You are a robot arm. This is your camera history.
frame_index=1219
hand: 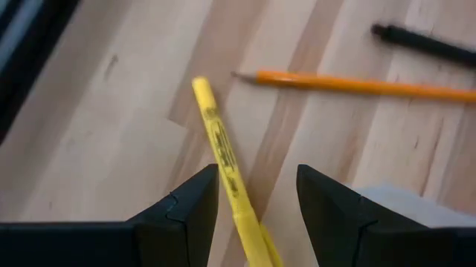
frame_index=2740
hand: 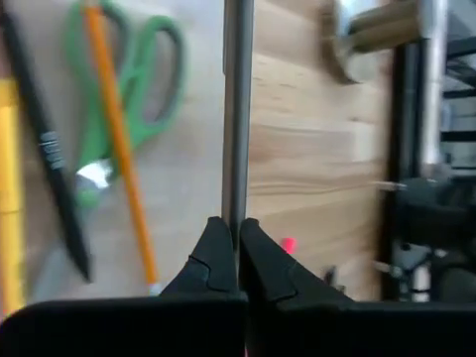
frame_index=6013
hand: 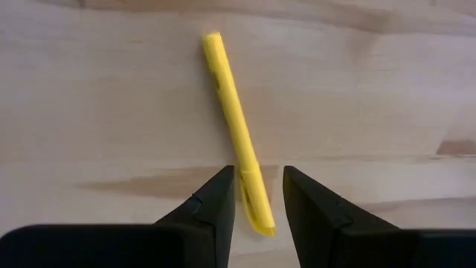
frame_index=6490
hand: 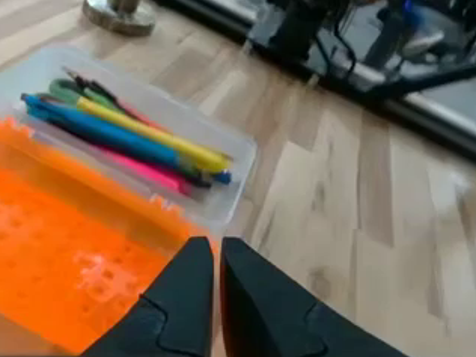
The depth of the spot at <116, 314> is 0.289 m.
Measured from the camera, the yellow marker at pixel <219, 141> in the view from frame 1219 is 0.133 m away.
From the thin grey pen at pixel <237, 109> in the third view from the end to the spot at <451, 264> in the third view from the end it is 0.439 m.
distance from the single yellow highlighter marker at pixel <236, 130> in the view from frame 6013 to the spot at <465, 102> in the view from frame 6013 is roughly 0.173 m
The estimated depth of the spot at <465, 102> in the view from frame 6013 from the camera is 0.175 m.
